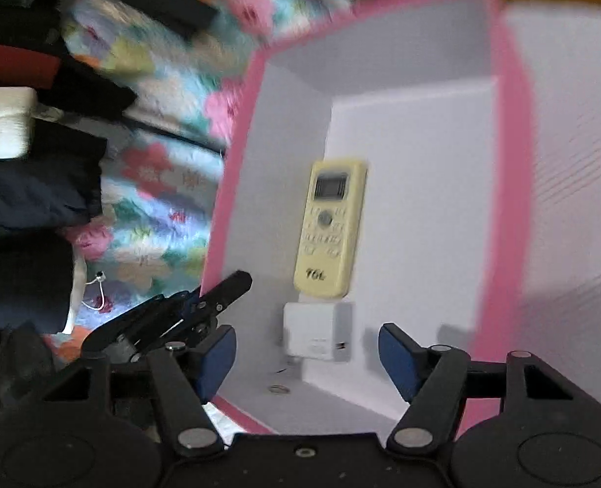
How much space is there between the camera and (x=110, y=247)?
0.801 metres

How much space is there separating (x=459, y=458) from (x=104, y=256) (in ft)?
2.970

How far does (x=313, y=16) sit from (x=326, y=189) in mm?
875

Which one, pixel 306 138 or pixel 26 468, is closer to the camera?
pixel 26 468

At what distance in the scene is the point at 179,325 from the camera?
0.252 metres

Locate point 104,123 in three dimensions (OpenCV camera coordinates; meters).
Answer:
(-0.428, -0.264, 0.688)

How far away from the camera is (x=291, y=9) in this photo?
89.9cm

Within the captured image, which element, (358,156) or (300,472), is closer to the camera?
(300,472)

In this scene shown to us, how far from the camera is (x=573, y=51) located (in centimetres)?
19.3

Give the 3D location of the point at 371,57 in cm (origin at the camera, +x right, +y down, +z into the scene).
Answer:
(5.6, -15.0, 26.3)

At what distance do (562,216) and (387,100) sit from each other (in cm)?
18.9

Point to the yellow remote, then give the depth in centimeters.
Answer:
(330, 229), 31.9 centimeters

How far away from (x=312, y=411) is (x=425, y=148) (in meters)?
0.228

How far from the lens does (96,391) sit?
67 mm

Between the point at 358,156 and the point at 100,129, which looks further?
the point at 100,129

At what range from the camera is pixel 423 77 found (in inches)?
10.75

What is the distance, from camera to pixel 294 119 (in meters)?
0.322

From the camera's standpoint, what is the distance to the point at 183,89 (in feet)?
2.452
